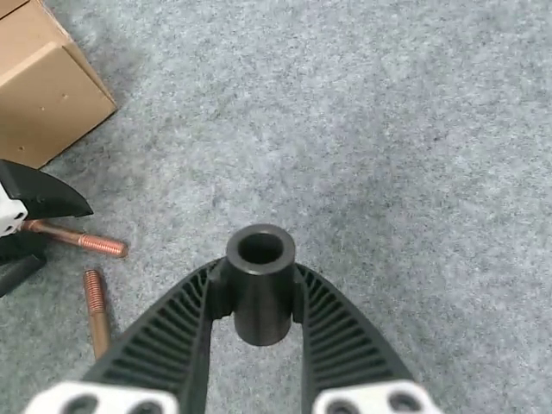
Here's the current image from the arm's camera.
- range the upright black sleeve at (x=260, y=289) to point (x=350, y=372): 3 cm.
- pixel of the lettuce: No lettuce in view.
- farther of point (x=95, y=298) and point (x=126, y=31): Point (x=126, y=31).
- point (x=413, y=223) z-depth: 23 cm.
